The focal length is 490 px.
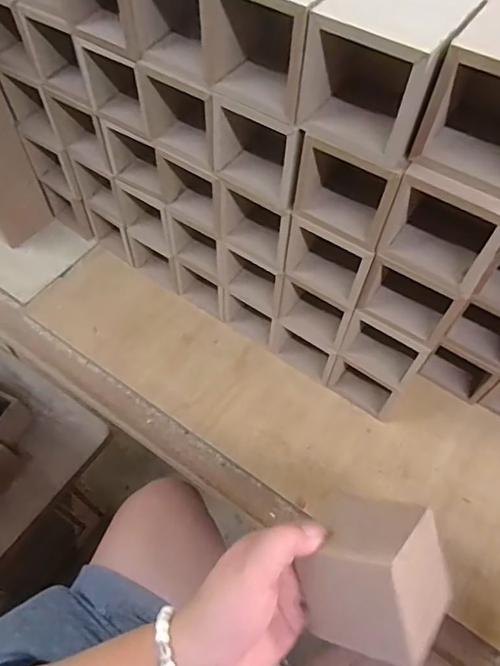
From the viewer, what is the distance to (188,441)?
441mm

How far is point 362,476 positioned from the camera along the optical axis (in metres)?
0.418

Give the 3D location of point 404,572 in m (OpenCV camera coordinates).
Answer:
(0.079, 0.124, 0.249)

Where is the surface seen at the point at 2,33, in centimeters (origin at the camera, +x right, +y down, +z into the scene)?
(-21.0, -25.2, 41.7)

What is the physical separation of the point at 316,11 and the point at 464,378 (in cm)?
34.2

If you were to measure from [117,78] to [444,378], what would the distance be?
0.383 m

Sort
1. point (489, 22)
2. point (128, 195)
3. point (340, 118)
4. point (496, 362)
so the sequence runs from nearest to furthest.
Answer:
point (489, 22), point (340, 118), point (496, 362), point (128, 195)

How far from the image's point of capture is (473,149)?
267 millimetres

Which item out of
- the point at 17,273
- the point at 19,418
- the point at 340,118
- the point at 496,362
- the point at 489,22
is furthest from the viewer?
the point at 19,418

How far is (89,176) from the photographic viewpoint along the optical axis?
0.493 metres

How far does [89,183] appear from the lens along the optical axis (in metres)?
0.498

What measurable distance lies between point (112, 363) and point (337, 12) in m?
0.350

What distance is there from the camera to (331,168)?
0.334m

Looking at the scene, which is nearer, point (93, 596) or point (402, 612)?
point (402, 612)

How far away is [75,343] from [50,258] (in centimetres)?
11.8

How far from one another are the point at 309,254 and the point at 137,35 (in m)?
0.189

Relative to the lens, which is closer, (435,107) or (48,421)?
(435,107)

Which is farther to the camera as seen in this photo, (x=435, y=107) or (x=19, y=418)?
(x=19, y=418)

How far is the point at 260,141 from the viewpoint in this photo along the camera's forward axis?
1.172 ft

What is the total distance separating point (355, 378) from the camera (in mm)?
457

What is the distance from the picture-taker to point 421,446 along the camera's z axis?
17.19 inches

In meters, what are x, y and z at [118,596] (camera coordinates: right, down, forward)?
(-0.123, 0.246, 0.441)

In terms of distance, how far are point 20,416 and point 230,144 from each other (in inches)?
21.14
